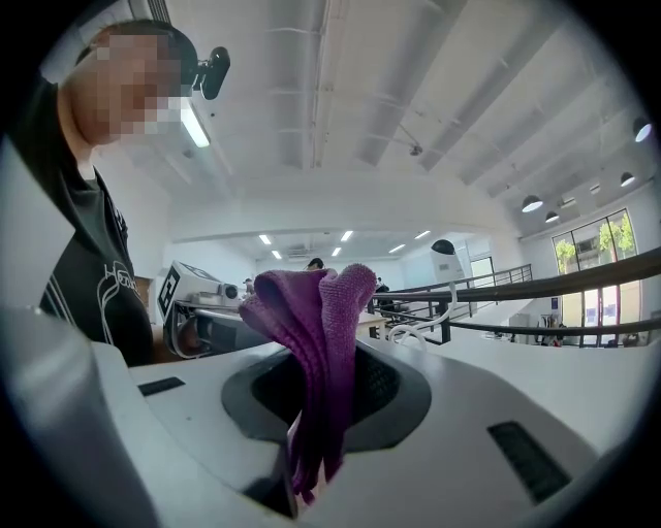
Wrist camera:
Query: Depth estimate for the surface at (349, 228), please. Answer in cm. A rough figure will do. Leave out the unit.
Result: 286
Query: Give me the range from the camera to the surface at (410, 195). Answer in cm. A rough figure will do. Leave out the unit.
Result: 318
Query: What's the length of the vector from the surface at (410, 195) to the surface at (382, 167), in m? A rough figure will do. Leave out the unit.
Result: 0.90
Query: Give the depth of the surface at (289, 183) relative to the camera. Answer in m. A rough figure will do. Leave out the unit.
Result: 2.80
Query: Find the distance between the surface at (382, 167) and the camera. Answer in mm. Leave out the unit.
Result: 3164
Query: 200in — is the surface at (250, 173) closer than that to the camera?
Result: Yes
